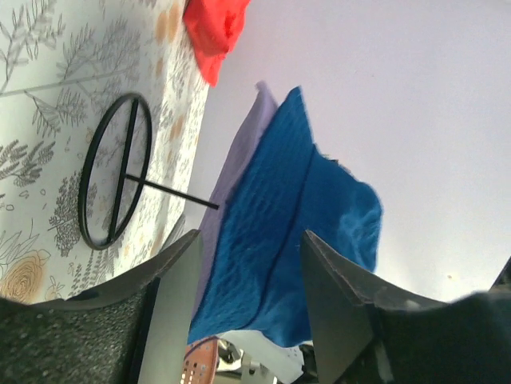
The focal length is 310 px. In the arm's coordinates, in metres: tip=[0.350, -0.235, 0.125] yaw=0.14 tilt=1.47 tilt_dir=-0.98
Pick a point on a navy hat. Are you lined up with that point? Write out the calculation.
Navy hat: pixel (295, 224)
Spot straight below the gripper: left of the picture
Offset right in the picture ≈ -0.021 m (as if seen from straight overhead; perspective puts the point's pixel right of the landing spot)
Offset up in the picture ≈ -0.065 m
Picture right, in the arm's axes = (cos(yaw), sin(yaw)) = (cos(0.14), sin(0.14)) = (0.990, 0.140)
Picture up, in the arm's axes = (-sin(yaw), cos(yaw)) = (-0.140, 0.990)
Move = offset right * picture right + offset up * picture up = -0.021 * (0.990, 0.140) + (-0.065) * (-0.140, 0.990) = (-0.012, -0.067) m
New position = tip + move = (0.350, -0.235) + (-0.012, -0.067) = (0.338, -0.302) m
Length of the move = sqrt((-0.012)^2 + (-0.067)^2) = 0.068 m
Lined up (within 0.02 m)? 0.068 >= 0.02, so no
